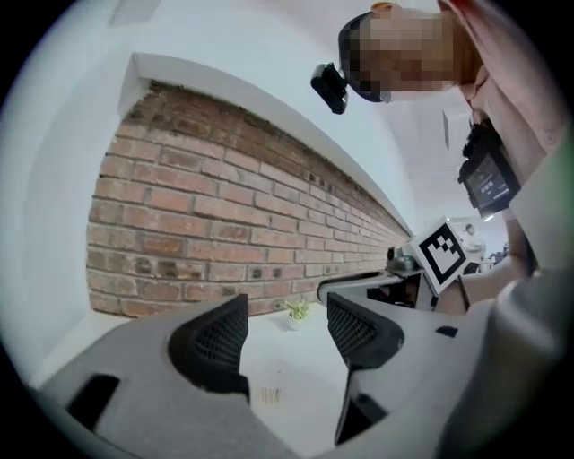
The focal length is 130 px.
Check: pixel column 176, row 141 nearer than 0.51 metres to camera? True or false?
=> True.
Give me the depth of pixel column 163, row 232. [m] Leave out the unit.
=> 0.270
How far does pixel column 186, row 185 lie from the point of view of this shot (m)? Leave out the unit.
=> 0.305
Need the closer of pixel column 183, row 214 and pixel column 315, row 124 to the camera.
=> pixel column 183, row 214
At what distance from the camera does pixel column 238, row 291 appear (m)? Leave out the unit.
=> 0.377
Find the distance between pixel column 252, row 258 and the camera. [m] Leave out the unit.
=> 0.411
